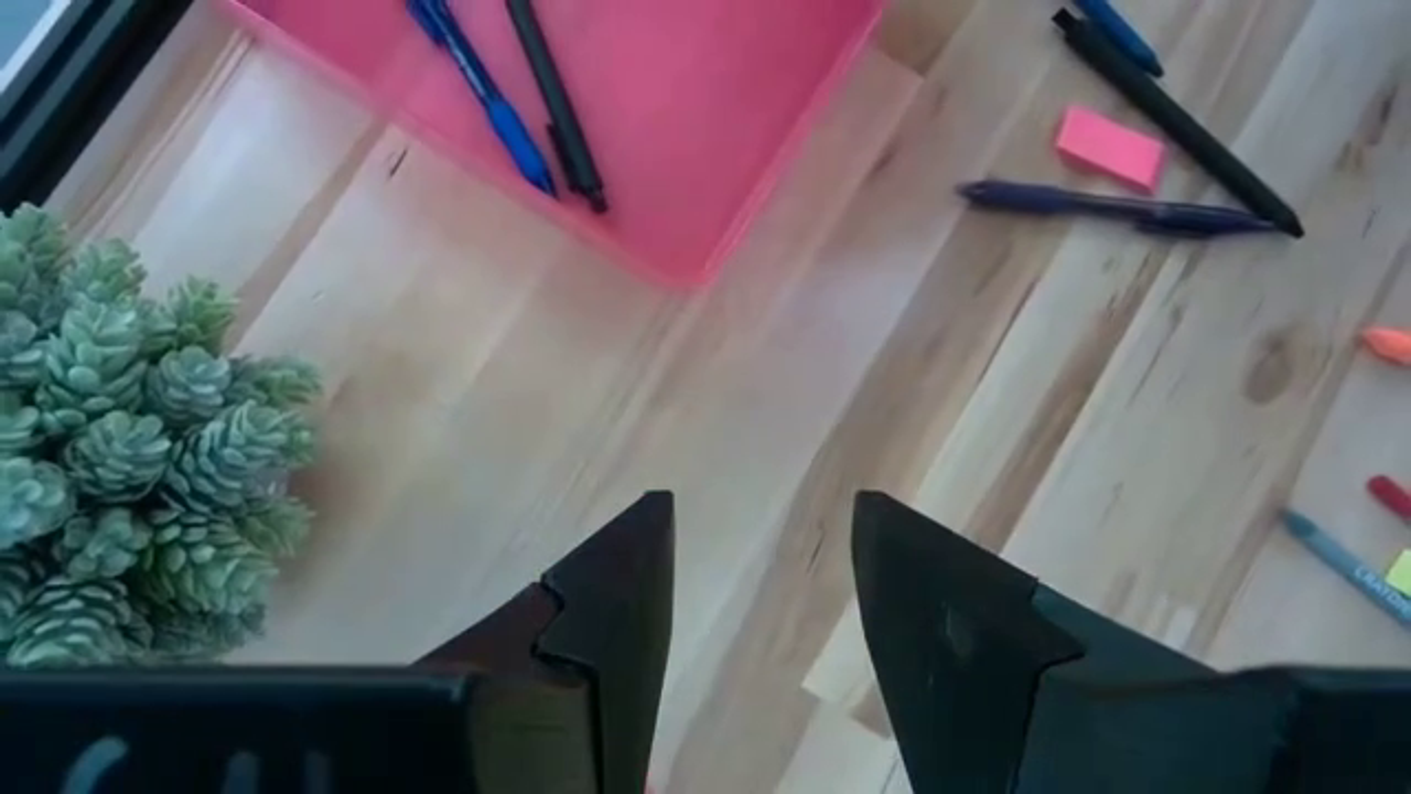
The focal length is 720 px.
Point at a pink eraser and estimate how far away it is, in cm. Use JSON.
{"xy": [1112, 151], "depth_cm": 30.9}
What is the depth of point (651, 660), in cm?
8.6
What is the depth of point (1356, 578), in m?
0.31
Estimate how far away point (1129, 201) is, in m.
0.31
